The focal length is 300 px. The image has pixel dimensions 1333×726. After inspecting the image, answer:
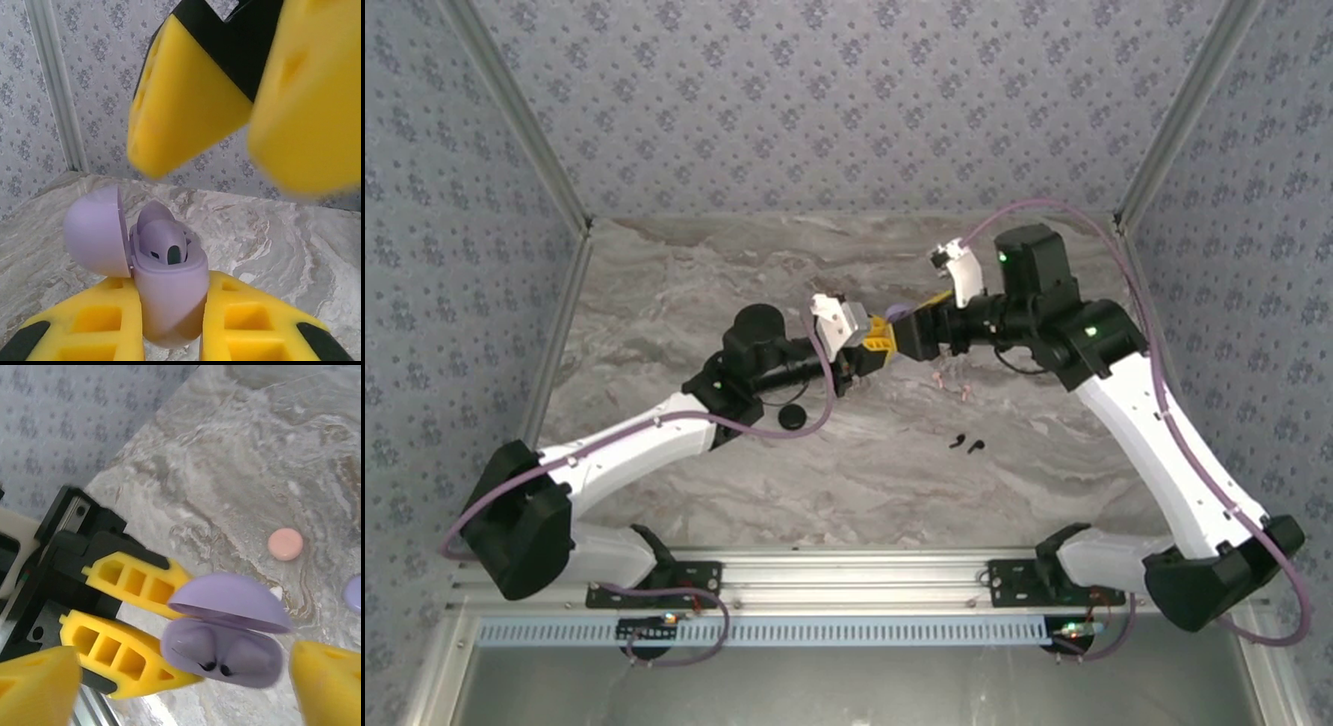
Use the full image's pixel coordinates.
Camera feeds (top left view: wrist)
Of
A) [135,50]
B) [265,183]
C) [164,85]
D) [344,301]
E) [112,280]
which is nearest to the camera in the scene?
[112,280]

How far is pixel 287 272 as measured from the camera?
1.510 feet

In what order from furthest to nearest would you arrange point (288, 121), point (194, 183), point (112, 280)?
point (194, 183), point (112, 280), point (288, 121)

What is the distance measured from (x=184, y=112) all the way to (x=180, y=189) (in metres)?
0.56

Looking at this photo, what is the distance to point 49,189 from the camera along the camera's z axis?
702mm

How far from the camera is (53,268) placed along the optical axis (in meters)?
0.48

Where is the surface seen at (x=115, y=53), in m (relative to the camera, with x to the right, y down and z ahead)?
(-0.147, -0.285, 0.657)

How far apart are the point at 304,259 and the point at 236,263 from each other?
0.358ft

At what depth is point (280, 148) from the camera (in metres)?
0.04

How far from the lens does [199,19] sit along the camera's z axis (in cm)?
11.9

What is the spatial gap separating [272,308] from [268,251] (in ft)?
1.51

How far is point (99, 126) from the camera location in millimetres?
768

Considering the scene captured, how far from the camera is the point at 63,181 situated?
2.417ft

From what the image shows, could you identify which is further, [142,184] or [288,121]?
[142,184]

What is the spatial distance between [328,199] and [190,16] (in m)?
0.64

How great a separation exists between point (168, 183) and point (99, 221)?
0.71 meters

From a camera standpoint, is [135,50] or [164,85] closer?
[164,85]

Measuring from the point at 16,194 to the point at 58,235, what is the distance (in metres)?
0.19

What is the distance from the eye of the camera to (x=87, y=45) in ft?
2.19

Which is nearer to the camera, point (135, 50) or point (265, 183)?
point (135, 50)

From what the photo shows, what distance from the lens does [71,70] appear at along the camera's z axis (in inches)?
27.93

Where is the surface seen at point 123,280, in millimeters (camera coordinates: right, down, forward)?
(-15, 27, 79)

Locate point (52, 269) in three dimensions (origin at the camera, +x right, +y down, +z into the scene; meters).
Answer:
(-0.212, 0.149, 0.480)
